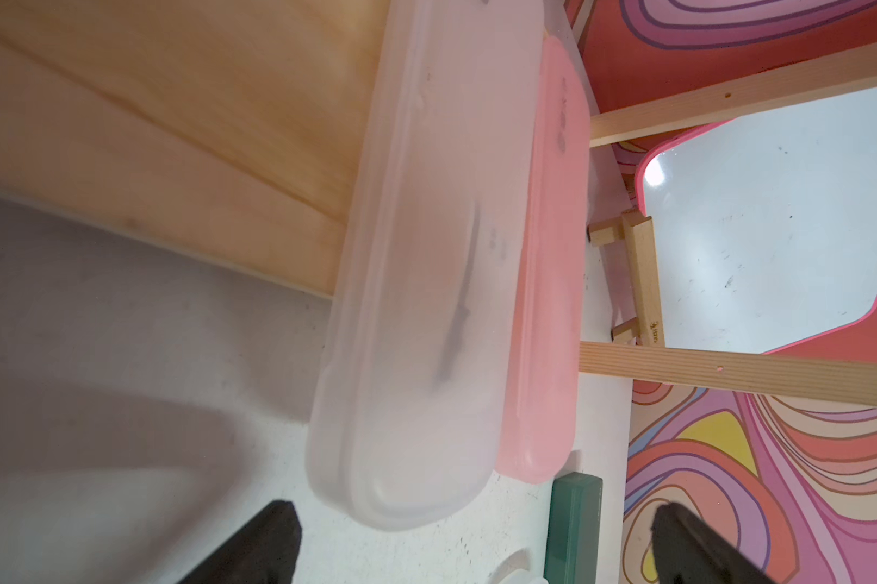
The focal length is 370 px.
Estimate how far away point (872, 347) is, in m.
0.527
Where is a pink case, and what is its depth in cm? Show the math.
Position in the image: (537, 441)
Endpoints: (531, 482), (577, 74)
Size in pixels = sqrt((577 - 531)^2 + (482 - 74)^2) = 411 px
Actual size ≈ 21.2 cm
Depth = focal length * actual size / size in pixels = 370 * 21.2 / 411 = 19.1 cm
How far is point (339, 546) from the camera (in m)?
0.133
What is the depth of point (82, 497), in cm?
7.7
